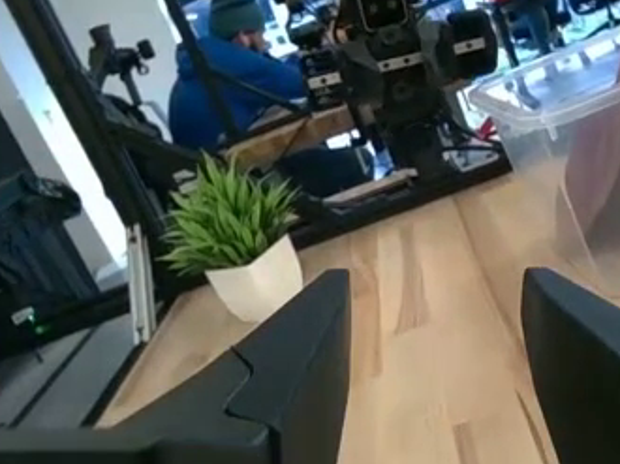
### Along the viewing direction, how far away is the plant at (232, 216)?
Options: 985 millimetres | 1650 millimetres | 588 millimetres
588 millimetres

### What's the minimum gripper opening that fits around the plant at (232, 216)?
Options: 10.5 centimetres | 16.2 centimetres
10.5 centimetres

